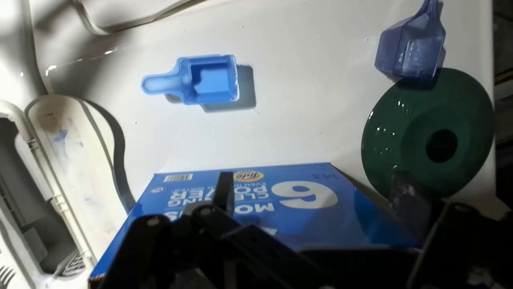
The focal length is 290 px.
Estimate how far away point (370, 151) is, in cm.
48.4
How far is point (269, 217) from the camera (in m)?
0.307
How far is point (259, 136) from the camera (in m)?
0.465
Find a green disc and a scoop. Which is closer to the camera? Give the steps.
Green disc: at (428, 137), depth ≈ 48.5 cm
Scoop: at (200, 80), depth ≈ 41.6 cm
Depths: 41.6 < 48.5
Answer: scoop
